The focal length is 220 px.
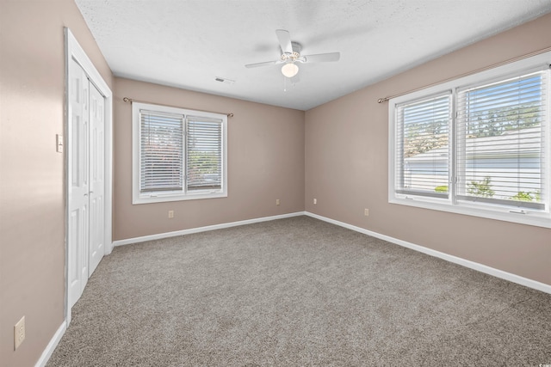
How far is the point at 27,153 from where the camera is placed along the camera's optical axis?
1.25 metres

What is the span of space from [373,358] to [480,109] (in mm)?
2894

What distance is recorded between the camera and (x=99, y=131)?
283cm

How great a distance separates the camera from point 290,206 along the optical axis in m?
5.41

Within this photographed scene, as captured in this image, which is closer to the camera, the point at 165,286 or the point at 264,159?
the point at 165,286

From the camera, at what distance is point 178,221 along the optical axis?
398 cm

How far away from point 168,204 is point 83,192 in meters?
1.71

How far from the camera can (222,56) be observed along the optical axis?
113 inches

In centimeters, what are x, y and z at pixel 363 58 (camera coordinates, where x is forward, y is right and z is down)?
(296, 117, -165)

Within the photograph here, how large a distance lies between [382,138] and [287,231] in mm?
2331

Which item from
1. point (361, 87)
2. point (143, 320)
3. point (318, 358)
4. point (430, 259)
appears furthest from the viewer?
point (361, 87)

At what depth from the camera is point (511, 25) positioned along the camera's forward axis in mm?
2275

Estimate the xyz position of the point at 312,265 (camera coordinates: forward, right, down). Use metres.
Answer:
(2.81, 0.47, 1.03)

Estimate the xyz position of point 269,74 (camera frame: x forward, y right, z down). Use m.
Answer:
(3.43, -0.09, -1.68)

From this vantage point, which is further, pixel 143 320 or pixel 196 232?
pixel 196 232

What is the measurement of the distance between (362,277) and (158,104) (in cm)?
397

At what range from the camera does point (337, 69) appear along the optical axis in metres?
3.25

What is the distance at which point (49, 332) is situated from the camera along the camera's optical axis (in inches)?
57.6

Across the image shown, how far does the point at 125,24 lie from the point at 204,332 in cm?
294

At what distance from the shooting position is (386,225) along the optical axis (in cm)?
369

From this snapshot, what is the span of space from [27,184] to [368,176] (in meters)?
4.10

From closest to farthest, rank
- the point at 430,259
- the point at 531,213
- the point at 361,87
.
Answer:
the point at 531,213
the point at 430,259
the point at 361,87

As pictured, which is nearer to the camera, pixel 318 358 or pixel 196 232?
pixel 318 358
